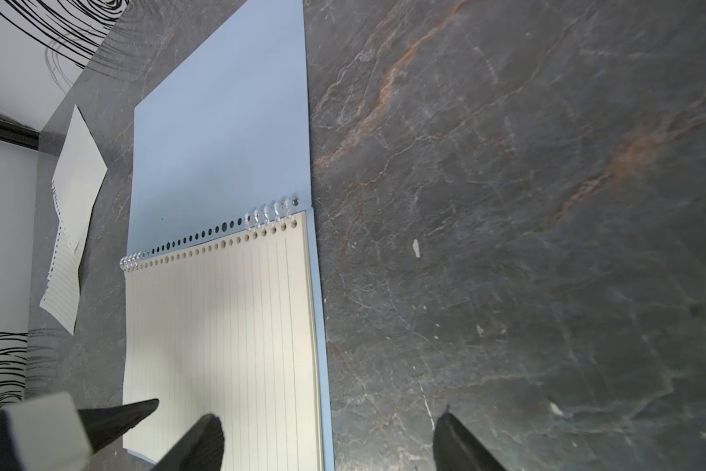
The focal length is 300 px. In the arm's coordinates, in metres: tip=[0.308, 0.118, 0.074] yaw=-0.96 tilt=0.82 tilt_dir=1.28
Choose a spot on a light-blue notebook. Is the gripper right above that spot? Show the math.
Light-blue notebook: at (221, 122)
Spot straight below the gripper: (402, 384)
Error right in the image: about -0.152 m
Error up in the image: about 0.182 m
Image right, in the arm's axes = (cos(yaw), sin(yaw)) = (cos(-0.96), sin(-0.96)) = (0.574, -0.819)
Image up, in the arm's axes = (-sin(yaw), cos(yaw)) = (0.819, 0.574)
Move = error right * image right + error up * image up = -0.152 * (0.574, -0.819) + 0.182 * (0.819, 0.574) = (0.062, 0.229) m
Goal = tip + move = (0.308, 0.118) + (0.062, 0.229) = (0.370, 0.347) m
Length of the move = sqrt(0.062^2 + 0.229^2) = 0.237 m
Lined up (within 0.02 m)? 0.237 >= 0.02, so no
